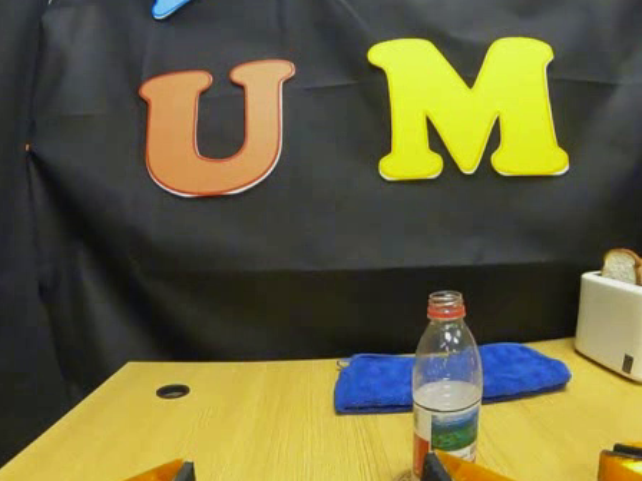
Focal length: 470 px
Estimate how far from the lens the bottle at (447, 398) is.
about 13.0 inches

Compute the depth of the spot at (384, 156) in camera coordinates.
about 29.3 inches

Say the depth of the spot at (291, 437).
about 18.8 inches

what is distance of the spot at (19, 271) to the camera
about 28.2 inches

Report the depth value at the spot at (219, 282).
about 30.2 inches

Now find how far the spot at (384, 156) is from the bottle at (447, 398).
about 20.1 inches

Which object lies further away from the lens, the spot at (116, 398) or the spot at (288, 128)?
the spot at (288, 128)

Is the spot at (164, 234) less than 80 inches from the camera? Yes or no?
yes

